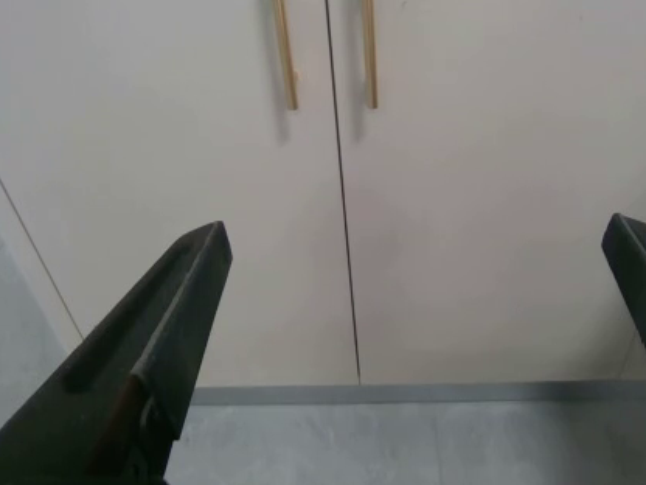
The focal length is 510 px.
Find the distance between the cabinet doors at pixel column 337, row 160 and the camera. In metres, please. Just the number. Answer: 0.588
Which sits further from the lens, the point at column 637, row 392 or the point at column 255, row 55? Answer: point at column 637, row 392
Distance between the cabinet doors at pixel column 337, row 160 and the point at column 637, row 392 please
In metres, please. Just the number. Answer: 0.705
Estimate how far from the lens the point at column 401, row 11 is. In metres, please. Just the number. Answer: 0.489
